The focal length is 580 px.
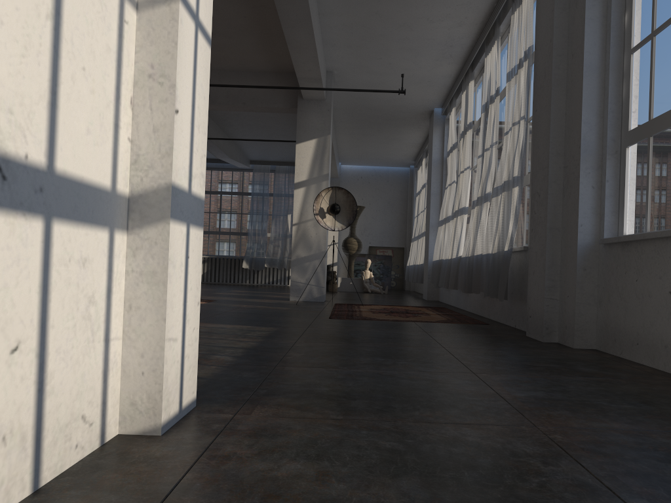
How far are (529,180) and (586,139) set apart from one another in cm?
172

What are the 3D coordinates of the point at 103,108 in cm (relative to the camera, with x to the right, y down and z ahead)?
(-72, -44, 164)

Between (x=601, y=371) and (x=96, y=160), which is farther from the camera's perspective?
(x=601, y=371)

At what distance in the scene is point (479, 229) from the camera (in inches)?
294

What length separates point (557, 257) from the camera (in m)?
4.95

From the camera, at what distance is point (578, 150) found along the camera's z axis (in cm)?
463

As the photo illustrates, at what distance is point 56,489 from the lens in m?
1.37

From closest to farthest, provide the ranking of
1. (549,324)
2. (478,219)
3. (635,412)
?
(635,412)
(549,324)
(478,219)

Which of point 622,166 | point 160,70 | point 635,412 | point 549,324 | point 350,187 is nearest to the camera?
point 160,70

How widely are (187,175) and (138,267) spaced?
0.37 meters

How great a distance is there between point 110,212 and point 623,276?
3585 mm

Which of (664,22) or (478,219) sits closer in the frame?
(664,22)

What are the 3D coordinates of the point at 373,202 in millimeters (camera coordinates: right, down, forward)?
(420, -2002, 18890)

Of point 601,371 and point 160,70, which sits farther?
point 601,371

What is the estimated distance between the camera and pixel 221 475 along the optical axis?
4.94 ft

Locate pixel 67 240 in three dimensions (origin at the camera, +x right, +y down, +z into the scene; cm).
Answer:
(-74, -6, 146)

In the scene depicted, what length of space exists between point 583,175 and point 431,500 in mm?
3789

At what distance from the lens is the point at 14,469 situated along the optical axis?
1266 millimetres

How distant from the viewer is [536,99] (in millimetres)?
5370

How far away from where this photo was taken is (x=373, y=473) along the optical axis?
61.3 inches

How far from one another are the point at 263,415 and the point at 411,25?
7107 millimetres

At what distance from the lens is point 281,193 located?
18.6 m

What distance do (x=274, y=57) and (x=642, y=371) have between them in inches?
308
